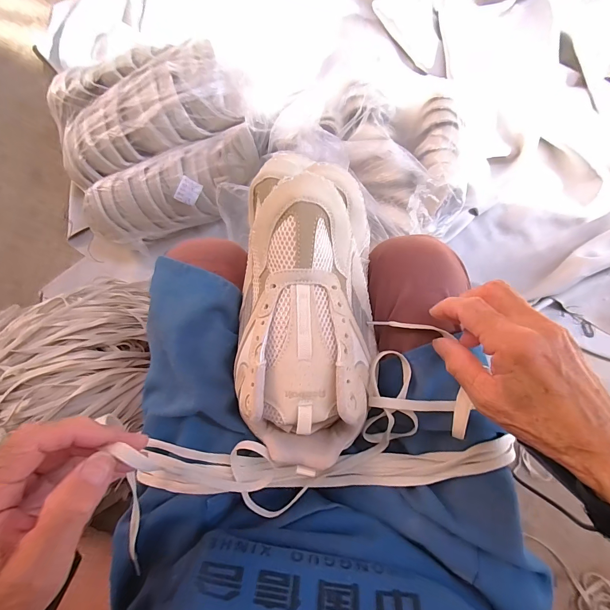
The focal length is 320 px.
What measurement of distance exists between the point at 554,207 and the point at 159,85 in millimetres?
873

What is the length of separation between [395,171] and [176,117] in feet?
1.40

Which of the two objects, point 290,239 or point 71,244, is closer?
point 290,239

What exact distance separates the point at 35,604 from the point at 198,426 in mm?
140

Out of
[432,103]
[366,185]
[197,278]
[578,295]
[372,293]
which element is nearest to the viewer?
[197,278]

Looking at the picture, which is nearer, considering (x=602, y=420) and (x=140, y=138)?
(x=602, y=420)

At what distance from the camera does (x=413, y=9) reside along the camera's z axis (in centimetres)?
81.0

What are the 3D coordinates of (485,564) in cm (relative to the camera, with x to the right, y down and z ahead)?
(14.6, 20.9, 26.2)

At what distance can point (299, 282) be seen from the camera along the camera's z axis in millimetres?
248

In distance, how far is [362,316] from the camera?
0.28 m

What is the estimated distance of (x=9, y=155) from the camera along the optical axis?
779 millimetres

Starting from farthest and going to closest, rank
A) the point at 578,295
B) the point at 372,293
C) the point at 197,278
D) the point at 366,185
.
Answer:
the point at 578,295 → the point at 366,185 → the point at 372,293 → the point at 197,278

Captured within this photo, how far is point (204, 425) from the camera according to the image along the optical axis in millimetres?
288

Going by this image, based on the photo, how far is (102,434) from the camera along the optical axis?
7.59 inches

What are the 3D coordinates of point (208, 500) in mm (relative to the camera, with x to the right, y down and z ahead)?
(-83, 168, 279)

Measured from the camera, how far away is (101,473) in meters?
0.18

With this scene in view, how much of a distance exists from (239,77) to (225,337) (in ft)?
1.74

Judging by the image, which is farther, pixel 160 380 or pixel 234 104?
pixel 234 104

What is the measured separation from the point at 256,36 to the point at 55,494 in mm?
1042

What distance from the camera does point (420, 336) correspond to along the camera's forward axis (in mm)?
283

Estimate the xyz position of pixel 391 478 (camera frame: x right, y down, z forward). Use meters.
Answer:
(0.076, 0.154, 0.287)

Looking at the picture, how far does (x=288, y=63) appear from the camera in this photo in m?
0.83

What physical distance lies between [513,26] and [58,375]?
4.072ft
